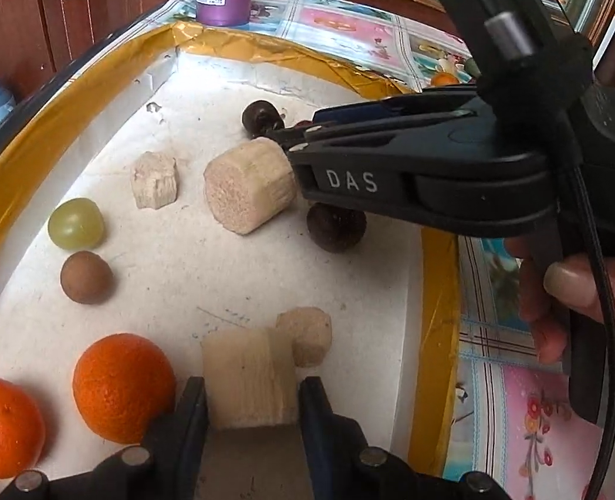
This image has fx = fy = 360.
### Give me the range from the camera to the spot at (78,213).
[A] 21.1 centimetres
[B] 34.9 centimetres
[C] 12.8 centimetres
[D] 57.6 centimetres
[C]

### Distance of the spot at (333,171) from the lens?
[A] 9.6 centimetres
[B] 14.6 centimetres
[A]

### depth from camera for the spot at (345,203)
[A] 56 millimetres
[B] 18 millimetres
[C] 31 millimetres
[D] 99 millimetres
[D]

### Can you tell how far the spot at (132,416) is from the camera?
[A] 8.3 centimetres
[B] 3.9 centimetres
[A]

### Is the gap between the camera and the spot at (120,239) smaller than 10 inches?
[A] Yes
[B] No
[A]

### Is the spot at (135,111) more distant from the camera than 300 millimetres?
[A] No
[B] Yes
[A]

